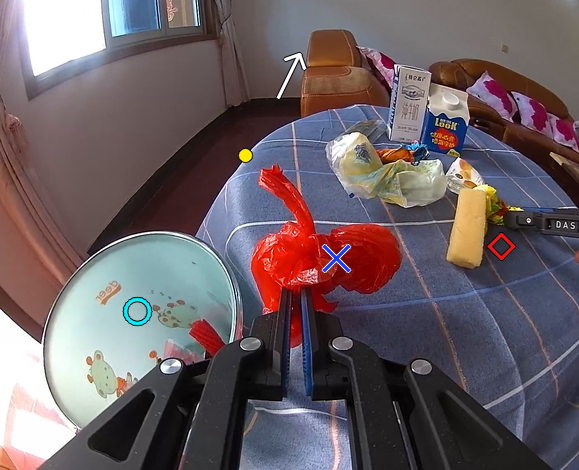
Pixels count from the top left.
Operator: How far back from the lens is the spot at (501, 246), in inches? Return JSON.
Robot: {"result_in": 8.0}
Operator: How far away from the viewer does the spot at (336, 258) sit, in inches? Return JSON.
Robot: {"result_in": 5.0}
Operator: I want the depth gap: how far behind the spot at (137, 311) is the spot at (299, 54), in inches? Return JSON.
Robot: {"result_in": 70.5}
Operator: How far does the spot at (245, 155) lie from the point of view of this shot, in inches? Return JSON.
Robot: {"result_in": 68.8}
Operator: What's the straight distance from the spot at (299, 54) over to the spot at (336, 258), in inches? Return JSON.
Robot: {"result_in": 105.0}
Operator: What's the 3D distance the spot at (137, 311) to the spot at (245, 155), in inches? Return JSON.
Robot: {"result_in": 63.1}
